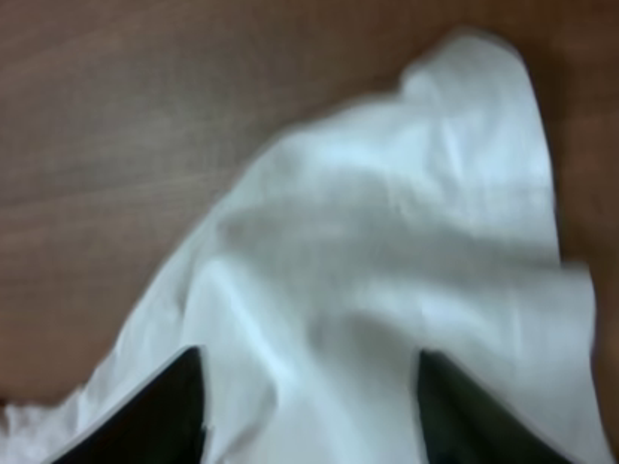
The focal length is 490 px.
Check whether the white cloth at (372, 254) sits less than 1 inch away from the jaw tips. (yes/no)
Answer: no
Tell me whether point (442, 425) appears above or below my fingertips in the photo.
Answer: below
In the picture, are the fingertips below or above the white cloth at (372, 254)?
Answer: below
